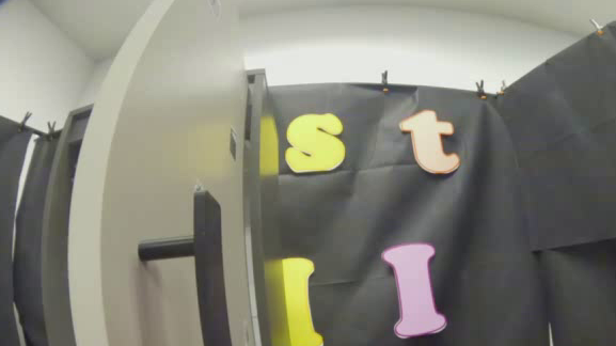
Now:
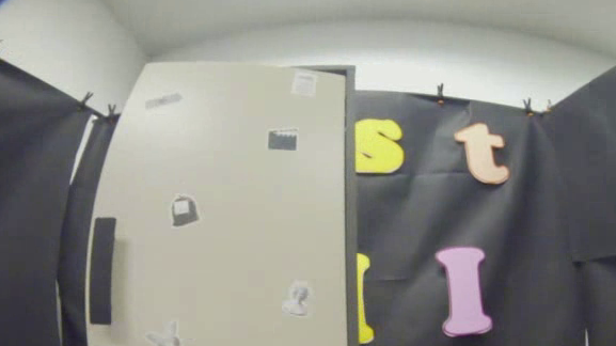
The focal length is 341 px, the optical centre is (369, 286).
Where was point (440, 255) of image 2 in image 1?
[387, 254]
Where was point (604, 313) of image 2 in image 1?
[567, 306]
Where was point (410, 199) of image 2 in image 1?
[354, 196]
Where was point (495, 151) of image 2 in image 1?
[445, 138]
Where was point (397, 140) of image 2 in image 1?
[338, 134]
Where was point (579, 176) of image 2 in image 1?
[535, 162]
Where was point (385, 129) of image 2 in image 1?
[325, 124]
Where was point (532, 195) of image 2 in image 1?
[485, 183]
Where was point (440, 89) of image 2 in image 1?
[384, 76]
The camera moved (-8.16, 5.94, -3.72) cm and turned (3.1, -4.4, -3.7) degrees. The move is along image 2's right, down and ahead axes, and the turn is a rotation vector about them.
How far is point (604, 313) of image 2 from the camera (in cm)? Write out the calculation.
Same point in image 1: (567, 306)
Lens distortion: too large to triangulate
Estimated depth ≈ 88.4 cm
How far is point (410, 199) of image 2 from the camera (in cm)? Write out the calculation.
Same point in image 1: (354, 196)
Lens distortion: too large to triangulate
Estimated depth ≈ 103.8 cm
